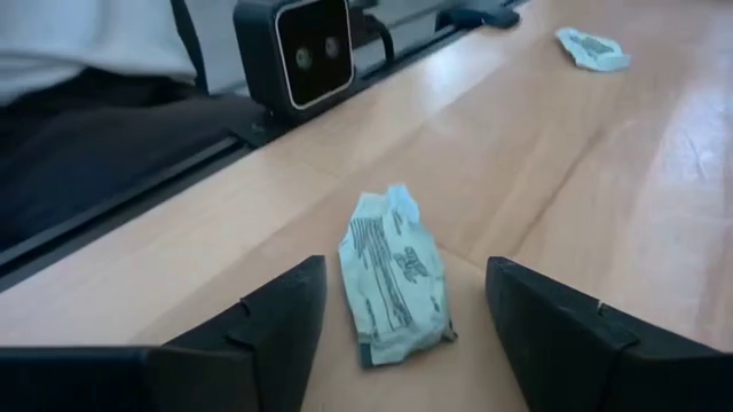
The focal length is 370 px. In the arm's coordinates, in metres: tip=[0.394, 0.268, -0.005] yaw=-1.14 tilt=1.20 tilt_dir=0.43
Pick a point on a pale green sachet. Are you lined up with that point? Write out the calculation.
Pale green sachet: pixel (392, 278)
Going straight down, the gripper lands at: (404, 269)
Error right in the image ≈ -0.004 m
Error up in the image ≈ -0.004 m
Image right, in the arm's axes = (cos(yaw), sin(yaw)) = (cos(-1.14), sin(-1.14)) = (0.418, -0.909)
Image up, in the arm's axes = (-sin(yaw), cos(yaw)) = (0.909, 0.418)
Move = error right × image right + error up × image up = -0.004 × (0.418, -0.909) + (-0.004) × (0.909, 0.418) = (-0.005, 0.002) m
New position = tip + move = (0.394, 0.268) + (-0.005, 0.002) = (0.389, 0.270) m
Length of the move = √((-0.005)² + 0.002²) = 0.005 m
Lined up (within 0.02 m)? 0.005 < 0.02, so yes
